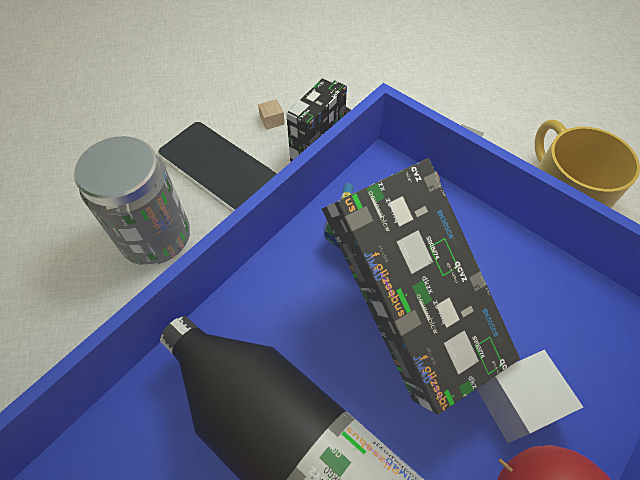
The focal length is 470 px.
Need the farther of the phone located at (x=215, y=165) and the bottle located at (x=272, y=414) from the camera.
The phone
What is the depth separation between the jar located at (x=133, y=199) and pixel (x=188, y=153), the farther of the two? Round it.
Around 6 in
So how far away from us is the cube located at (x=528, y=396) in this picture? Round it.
Around 15 in
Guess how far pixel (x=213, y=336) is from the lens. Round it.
Around 15 in
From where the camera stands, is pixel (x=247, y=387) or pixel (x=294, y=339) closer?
Pixel (x=247, y=387)
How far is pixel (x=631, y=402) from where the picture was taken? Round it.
Around 16 in
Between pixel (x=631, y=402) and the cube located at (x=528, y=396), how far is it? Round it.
Around 5 in
